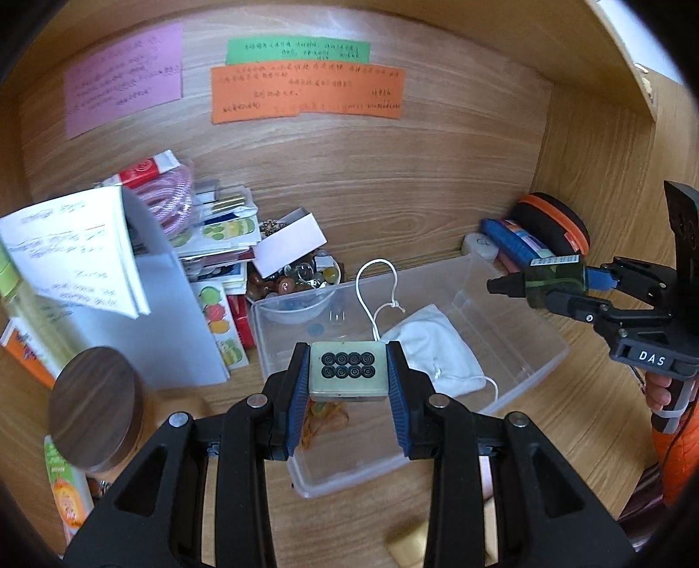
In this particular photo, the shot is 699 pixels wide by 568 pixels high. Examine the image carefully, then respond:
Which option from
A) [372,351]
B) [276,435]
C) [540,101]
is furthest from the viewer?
[540,101]

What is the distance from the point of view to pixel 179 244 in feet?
0.564

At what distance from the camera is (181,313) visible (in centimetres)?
18.0

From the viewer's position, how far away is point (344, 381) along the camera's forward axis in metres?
0.105

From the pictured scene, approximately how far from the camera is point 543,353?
0.707 feet

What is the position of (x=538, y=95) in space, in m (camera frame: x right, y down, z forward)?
(0.327, -0.324, 0.289)

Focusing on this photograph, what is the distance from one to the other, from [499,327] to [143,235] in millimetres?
343

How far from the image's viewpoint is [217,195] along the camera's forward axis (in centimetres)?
21.8

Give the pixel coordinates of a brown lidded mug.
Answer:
(94,408)

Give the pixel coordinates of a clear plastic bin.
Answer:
[529,372]

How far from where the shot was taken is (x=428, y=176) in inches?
13.35

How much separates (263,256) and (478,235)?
1.192 feet

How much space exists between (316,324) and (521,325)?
22.1cm

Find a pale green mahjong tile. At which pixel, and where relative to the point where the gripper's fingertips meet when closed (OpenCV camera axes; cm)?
[348,372], offset (0.0, 0.2, -2.3)

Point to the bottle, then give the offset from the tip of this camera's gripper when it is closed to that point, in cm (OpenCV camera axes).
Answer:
[552,282], offset (14.9, -3.6, 2.5)

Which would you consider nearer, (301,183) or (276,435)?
(276,435)

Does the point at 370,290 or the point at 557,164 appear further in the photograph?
the point at 557,164

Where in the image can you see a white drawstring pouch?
[432,349]

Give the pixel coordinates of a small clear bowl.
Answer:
(297, 308)

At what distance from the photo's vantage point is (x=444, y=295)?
1.040 feet

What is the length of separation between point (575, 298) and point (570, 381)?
0.198 meters

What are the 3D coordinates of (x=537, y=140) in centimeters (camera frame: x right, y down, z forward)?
(34.5, -26.1, 35.1)

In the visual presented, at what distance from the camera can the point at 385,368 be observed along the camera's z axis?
0.349ft
